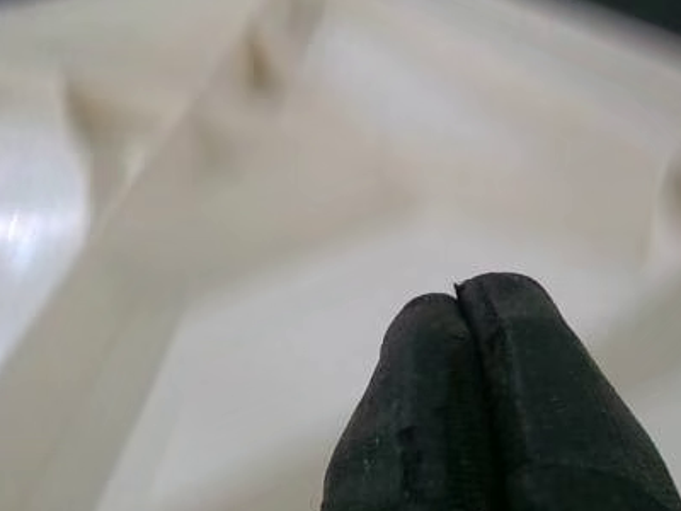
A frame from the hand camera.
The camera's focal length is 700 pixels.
> How far away from the viewer does point (431,304) sit in inches?
3.4
> Looking at this photo, what's the depth of point (400,367) in inches?
2.9
> Guess how far point (371,407) is from the lens. Measure in inches.
2.8
